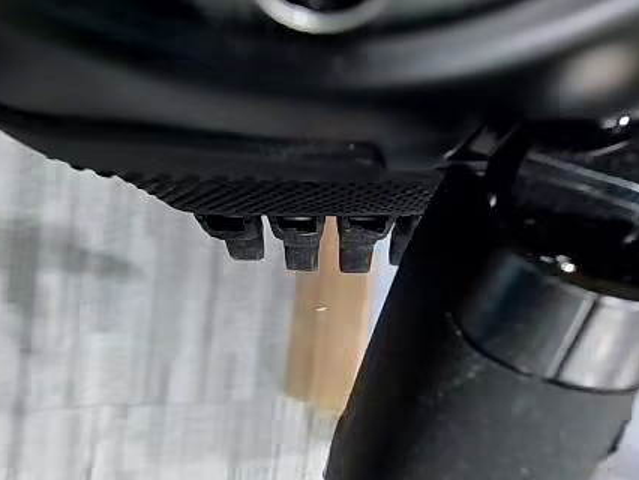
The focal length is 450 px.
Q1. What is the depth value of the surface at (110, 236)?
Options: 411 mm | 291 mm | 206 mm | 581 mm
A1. 581 mm

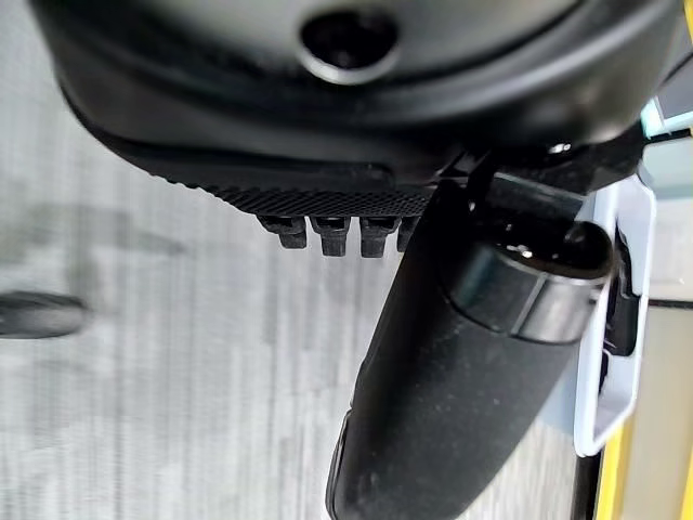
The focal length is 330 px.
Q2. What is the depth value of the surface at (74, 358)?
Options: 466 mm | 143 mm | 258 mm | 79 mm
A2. 466 mm

